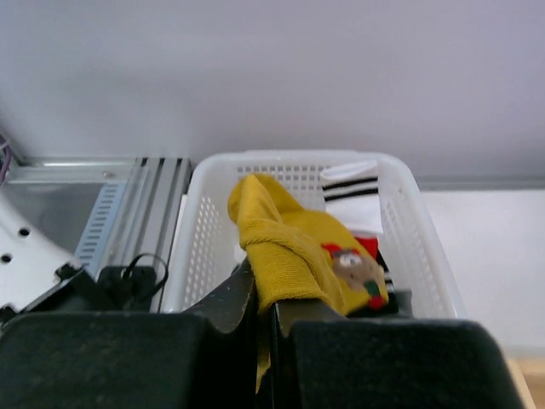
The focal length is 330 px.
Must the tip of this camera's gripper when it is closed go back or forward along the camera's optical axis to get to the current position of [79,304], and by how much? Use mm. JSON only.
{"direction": "forward", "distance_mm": 107}

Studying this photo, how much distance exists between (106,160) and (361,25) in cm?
43.9

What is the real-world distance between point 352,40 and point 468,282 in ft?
1.12

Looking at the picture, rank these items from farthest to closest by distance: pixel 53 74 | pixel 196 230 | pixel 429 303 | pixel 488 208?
pixel 488 208, pixel 53 74, pixel 196 230, pixel 429 303

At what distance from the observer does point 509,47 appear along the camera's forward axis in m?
0.42

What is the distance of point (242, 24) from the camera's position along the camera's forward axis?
39.8 cm

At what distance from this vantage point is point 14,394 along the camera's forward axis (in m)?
0.03

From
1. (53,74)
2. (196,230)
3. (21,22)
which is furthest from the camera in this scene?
(53,74)

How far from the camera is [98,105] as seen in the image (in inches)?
19.03

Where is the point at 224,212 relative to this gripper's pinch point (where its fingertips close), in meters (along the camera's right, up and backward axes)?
(-0.060, 0.013, -0.294)

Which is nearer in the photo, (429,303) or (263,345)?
(263,345)

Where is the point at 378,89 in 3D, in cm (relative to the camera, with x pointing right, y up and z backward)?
(15.0, 16.7, -46.8)

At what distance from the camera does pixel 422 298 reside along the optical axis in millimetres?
335

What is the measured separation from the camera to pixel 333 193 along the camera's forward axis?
443 millimetres

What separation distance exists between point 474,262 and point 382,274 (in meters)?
0.17

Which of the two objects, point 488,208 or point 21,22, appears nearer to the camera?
point 21,22

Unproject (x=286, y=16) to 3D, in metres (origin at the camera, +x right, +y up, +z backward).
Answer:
(0.017, 0.226, -0.392)

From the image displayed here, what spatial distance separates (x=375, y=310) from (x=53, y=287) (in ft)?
0.92

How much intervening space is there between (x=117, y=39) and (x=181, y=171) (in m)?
0.21

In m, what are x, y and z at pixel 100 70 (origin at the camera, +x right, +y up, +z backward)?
(-0.230, 0.183, -0.441)

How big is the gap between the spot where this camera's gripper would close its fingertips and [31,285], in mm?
204

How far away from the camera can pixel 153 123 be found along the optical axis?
510 mm

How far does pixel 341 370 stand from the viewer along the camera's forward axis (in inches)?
1.22

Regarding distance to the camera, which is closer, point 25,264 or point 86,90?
point 25,264

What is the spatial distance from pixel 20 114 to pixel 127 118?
0.512ft

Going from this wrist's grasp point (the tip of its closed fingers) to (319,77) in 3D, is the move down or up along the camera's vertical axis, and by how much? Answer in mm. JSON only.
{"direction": "up", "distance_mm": 197}

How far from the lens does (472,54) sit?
430 mm
